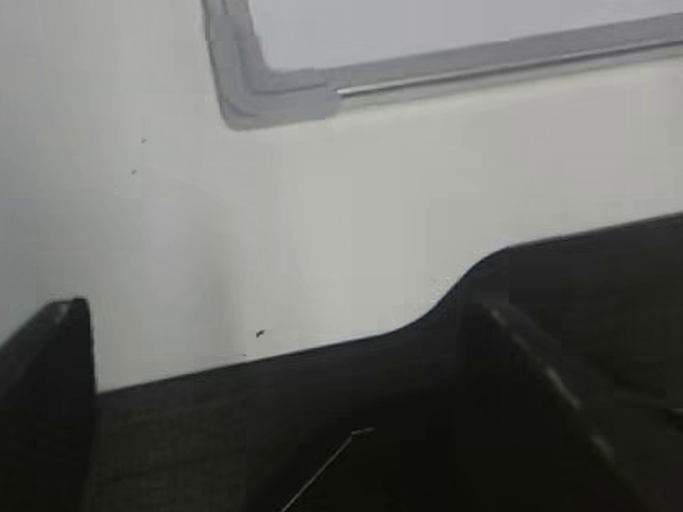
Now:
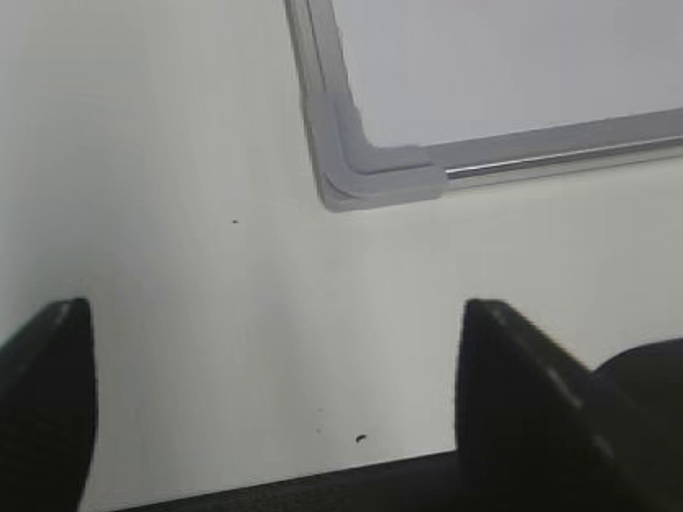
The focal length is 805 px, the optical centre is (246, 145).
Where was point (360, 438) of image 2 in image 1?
[260, 333]
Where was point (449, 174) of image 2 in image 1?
[341, 94]
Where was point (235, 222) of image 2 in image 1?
[142, 141]
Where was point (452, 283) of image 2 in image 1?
[343, 194]
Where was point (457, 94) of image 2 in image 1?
[351, 19]
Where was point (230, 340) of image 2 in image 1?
[138, 251]
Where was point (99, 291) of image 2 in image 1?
[10, 208]
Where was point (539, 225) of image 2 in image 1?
[422, 140]
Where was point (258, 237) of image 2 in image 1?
[164, 155]
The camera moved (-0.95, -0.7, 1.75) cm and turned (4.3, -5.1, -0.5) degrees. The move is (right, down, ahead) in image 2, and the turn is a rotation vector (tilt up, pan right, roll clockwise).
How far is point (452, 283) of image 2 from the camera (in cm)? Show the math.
Same point in image 1: (343, 194)
Lens distortion: small
Without the rotation = (343, 194) rotated by (-4.3, 5.1, 0.5) degrees = (417, 257)
Shift in x = 417 - 452 = -35 px
Pixels from centre = 417 - 246 = 171 px
Depth = (focal length * move right - pixels from centre * move ahead) / shift = (805 * (-0.95) - 171 * 1.75) / (-35) = (-764.75 - 299.25) / (-35) = -1064 / (-35) = 30.4 cm
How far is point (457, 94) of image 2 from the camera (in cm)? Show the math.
Same point in image 1: (351, 19)
Lens distortion: small
Without the rotation = (351, 19) rotated by (-4.3, 5.1, 0.5) degrees = (425, 80)
Shift in x = 425 - 457 = -32 px
Pixels from centre = 425 - 246 = 179 px
Depth = (focal length * move right - pixels from centre * move ahead) / shift = (805 * (-0.95) - 179 * 1.75) / (-32) = (-764.75 - 313.25) / (-32) = -1078 / (-32) = 33.7 cm
